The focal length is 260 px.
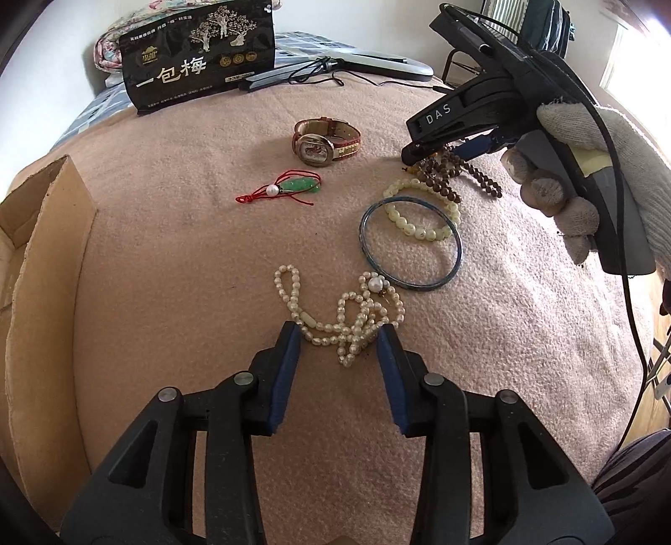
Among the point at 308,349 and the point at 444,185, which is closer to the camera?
the point at 308,349

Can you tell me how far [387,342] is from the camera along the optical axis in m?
0.102

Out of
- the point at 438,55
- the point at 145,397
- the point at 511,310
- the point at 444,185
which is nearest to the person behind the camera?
the point at 145,397

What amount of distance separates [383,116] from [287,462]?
0.336 m

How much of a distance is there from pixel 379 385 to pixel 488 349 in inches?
2.78

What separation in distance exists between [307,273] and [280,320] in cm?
3.1

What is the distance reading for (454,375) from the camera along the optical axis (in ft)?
0.389

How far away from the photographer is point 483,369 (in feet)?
0.396

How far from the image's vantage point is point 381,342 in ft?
0.352

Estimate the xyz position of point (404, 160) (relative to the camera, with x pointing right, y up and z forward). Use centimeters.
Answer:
(6.1, 9.4, 21.2)

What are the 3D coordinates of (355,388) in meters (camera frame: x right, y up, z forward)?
(0.009, -0.057, 0.112)

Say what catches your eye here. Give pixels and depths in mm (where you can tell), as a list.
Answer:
- red-strap watch (327, 141)
- white pearl necklace (348, 312)
- pale bead bracelet (420, 218)
- blue bangle (409, 243)
- black snack bag (197, 71): 254 mm
- pink blanket (168, 260): 137 mm

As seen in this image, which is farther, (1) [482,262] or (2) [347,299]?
(1) [482,262]

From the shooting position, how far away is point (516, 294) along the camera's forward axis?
0.151 meters

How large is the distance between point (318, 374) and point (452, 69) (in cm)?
234.3

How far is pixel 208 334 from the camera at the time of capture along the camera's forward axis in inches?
4.60

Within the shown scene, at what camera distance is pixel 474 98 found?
111 millimetres

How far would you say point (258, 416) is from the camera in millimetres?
63
